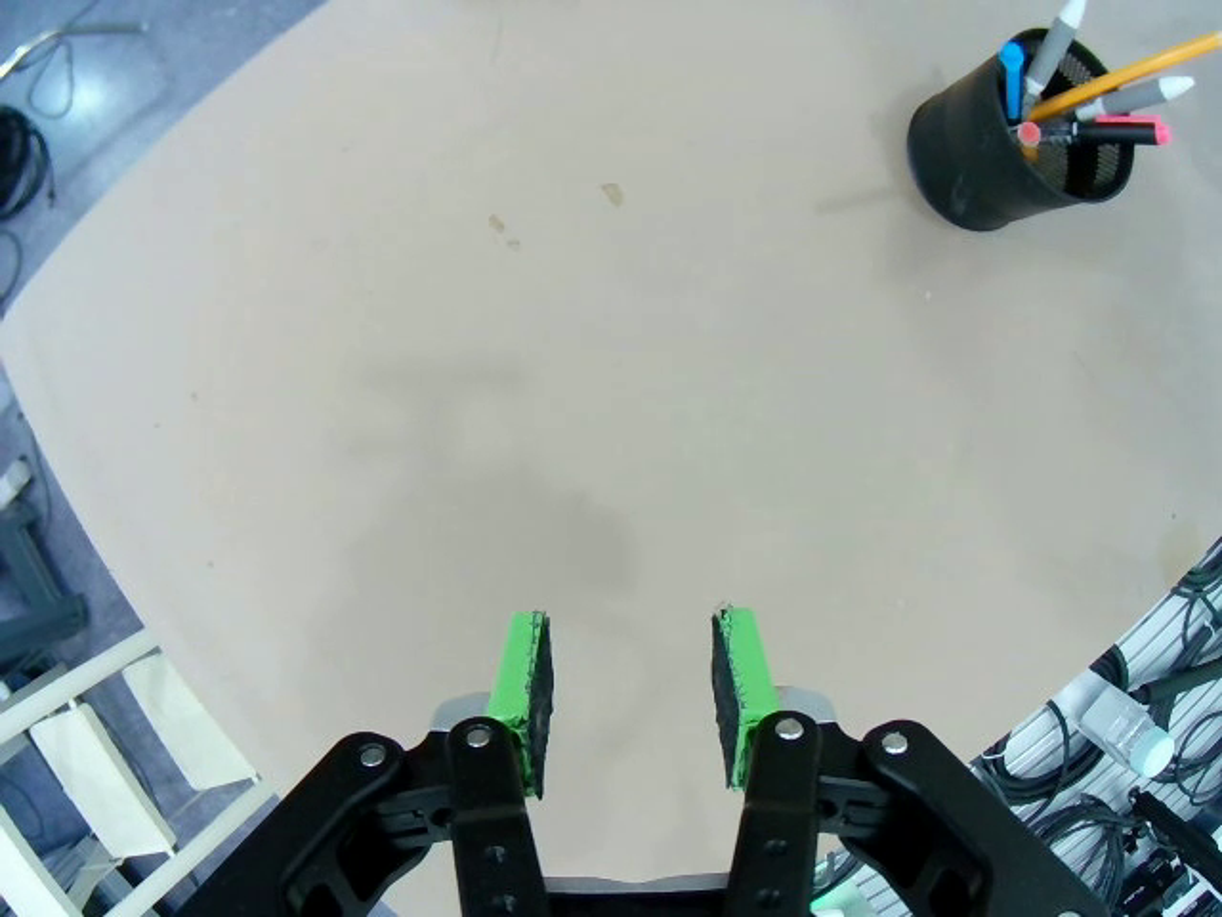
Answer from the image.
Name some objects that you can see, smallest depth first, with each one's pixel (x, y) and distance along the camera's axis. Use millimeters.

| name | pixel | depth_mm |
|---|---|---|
| blue pen | [1012, 58] | 220 |
| pink marker | [1028, 134] | 228 |
| black mesh pen holder | [967, 161] | 269 |
| clear plastic bottle | [1114, 721] | 452 |
| black cable | [1112, 667] | 512 |
| black cable | [1161, 711] | 518 |
| black cable | [842, 864] | 528 |
| black cable | [1091, 812] | 533 |

